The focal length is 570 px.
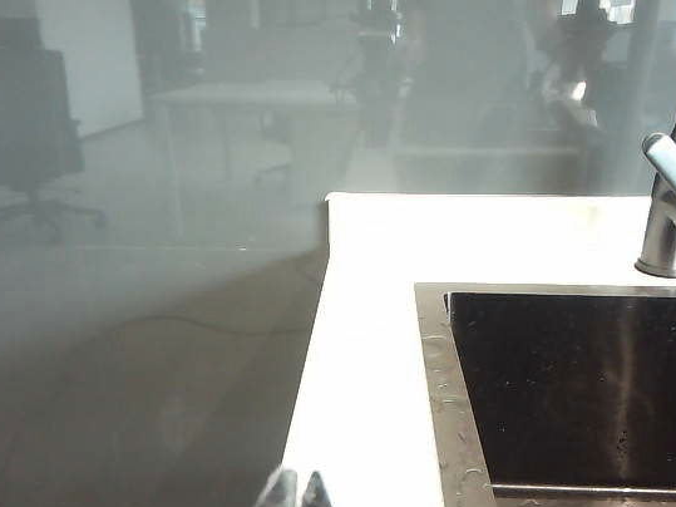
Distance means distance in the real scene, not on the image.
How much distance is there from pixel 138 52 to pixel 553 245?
484mm

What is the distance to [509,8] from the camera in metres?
0.563

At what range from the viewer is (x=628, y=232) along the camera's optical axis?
0.608 metres

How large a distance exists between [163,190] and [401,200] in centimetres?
26.7

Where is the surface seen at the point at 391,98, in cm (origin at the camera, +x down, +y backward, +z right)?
(-16.3, -59.9, 5.7)

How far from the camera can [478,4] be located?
1.848 ft

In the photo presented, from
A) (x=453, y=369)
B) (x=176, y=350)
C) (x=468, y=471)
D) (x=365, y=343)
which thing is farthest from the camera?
(x=176, y=350)

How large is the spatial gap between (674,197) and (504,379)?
22.4cm

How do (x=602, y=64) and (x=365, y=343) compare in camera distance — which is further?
(x=602, y=64)

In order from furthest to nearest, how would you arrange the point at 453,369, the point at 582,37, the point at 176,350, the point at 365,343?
the point at 176,350
the point at 582,37
the point at 365,343
the point at 453,369

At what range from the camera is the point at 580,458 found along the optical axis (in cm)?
53.8

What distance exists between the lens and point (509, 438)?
0.534m

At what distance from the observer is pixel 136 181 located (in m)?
0.647

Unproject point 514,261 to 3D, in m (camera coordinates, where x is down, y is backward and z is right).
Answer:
(0.008, -0.587, 0.184)

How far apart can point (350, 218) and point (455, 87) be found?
0.176m

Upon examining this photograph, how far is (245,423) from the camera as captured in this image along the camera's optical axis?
2.452 feet

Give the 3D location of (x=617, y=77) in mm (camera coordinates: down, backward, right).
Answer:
(-180, -577, 285)

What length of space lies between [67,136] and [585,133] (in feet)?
1.826

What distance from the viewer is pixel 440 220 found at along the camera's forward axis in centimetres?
61.8

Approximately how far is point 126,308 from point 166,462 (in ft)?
0.754

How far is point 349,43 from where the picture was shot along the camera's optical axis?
58.4cm

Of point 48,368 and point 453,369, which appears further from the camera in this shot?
point 48,368

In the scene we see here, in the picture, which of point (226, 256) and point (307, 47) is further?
point (226, 256)
